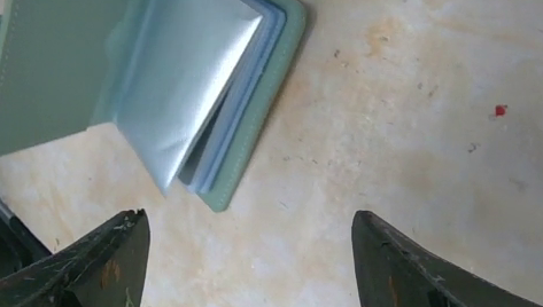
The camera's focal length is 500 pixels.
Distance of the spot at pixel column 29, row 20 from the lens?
~178 mm.
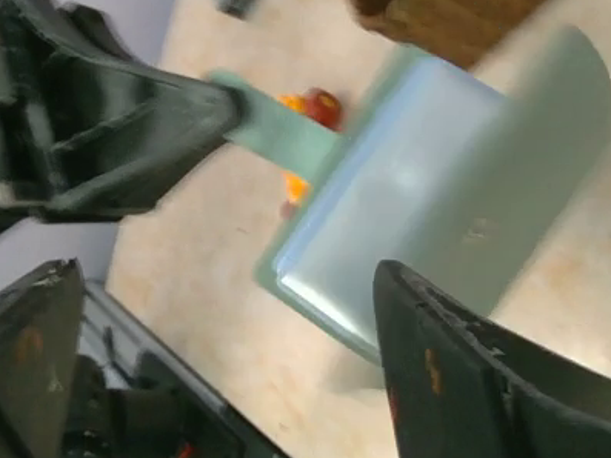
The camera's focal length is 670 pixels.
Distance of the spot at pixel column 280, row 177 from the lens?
~532 mm.
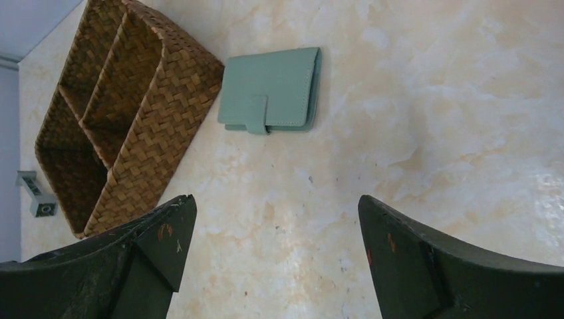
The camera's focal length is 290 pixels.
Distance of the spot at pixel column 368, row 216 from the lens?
~131 mm.
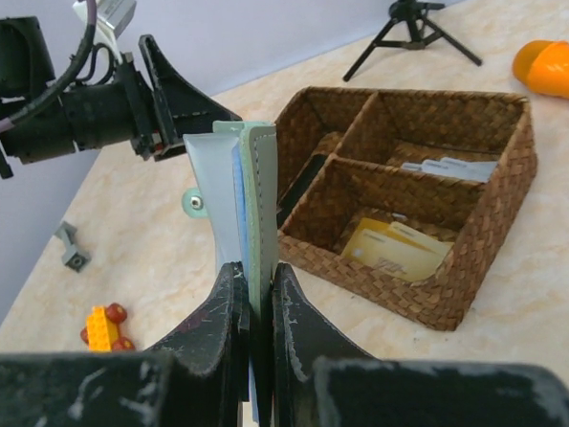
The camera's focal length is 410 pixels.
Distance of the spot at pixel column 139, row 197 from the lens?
~736 mm.
